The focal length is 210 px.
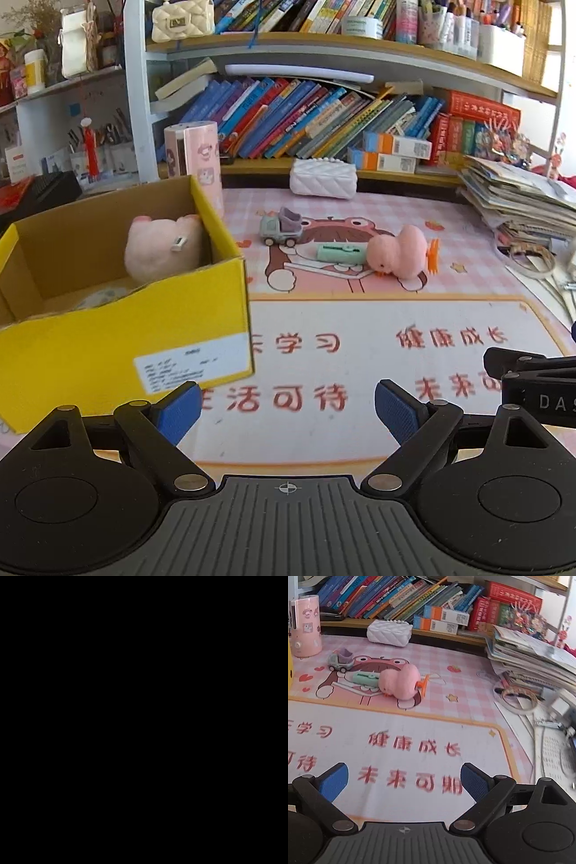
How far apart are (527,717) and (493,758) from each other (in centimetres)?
15.5

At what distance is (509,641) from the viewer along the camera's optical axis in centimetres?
43.5

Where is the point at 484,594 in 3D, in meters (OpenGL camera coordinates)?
(0.206, 0.455, -0.636)

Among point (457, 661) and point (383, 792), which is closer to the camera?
point (383, 792)

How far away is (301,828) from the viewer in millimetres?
47

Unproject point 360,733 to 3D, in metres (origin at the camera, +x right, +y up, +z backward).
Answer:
(-0.107, -0.021, -0.297)

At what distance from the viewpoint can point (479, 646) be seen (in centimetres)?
64.0

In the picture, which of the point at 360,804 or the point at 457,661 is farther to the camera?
the point at 457,661

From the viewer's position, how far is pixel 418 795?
240 millimetres

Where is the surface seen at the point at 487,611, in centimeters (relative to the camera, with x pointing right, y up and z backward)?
(21.1, 38.6, -65.6)

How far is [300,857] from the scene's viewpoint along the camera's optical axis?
3.6 cm

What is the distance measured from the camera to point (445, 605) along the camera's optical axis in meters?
0.621

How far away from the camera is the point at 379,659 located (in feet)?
1.627

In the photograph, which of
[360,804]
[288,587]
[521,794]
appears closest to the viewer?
[521,794]

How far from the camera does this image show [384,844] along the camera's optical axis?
4.8cm

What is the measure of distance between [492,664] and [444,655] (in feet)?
0.496

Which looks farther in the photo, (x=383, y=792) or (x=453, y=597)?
(x=453, y=597)

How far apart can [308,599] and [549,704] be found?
643 millimetres

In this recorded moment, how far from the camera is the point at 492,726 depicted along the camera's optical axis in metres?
0.369

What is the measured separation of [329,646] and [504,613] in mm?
629

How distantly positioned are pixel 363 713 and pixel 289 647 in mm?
224

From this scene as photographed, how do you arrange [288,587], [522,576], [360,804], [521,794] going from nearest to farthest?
1. [521,794]
2. [360,804]
3. [288,587]
4. [522,576]
